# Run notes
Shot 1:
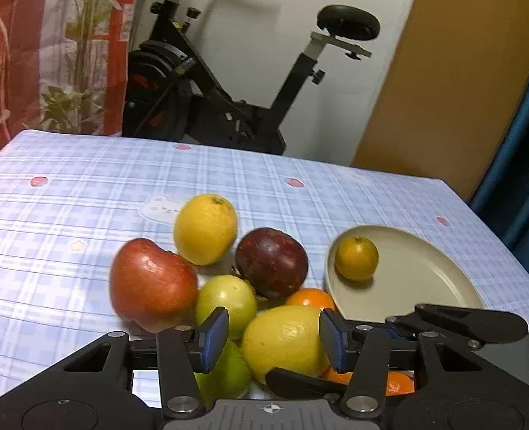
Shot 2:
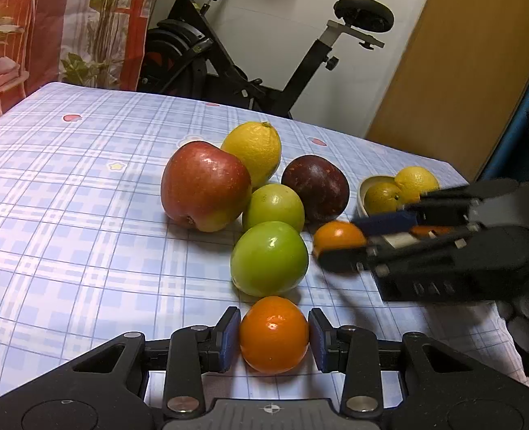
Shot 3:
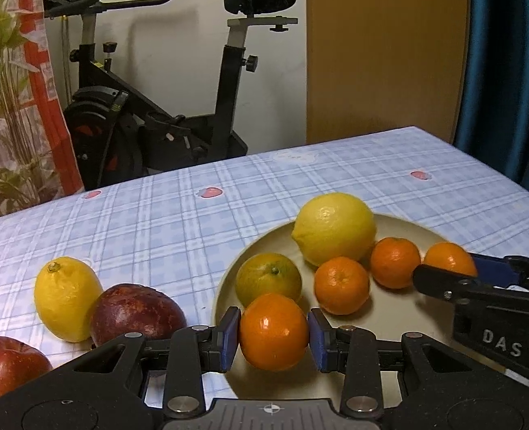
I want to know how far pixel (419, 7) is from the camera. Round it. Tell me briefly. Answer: Roughly 37 centimetres from the viewpoint.
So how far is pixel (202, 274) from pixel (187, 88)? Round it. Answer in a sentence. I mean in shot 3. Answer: My estimate is 102 centimetres.
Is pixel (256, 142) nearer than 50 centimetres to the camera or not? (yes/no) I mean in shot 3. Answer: No.
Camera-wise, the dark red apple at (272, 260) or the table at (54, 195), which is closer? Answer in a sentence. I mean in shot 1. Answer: That would be the dark red apple.
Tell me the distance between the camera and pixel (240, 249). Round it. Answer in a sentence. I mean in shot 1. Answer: The depth is 21 centimetres.
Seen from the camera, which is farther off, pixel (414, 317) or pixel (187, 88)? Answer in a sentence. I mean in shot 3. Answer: That's pixel (187, 88).
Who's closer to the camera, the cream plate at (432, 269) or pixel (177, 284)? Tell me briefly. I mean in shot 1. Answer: Pixel (177, 284), by the look of it.
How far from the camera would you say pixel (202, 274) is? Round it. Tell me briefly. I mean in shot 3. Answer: About 22 centimetres from the camera.
